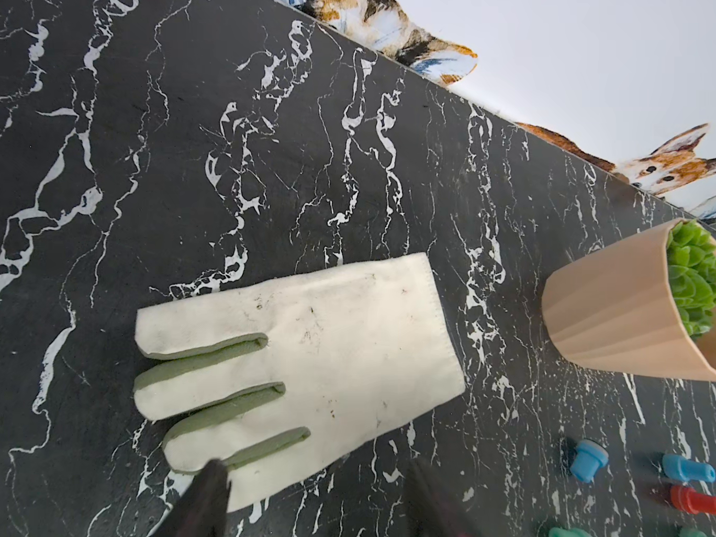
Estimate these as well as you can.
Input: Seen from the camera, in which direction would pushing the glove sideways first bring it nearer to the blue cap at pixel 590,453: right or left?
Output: right
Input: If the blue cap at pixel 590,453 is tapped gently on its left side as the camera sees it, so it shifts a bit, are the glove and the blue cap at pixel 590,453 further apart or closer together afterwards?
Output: further apart
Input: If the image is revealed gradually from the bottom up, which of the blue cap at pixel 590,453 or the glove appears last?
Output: the glove
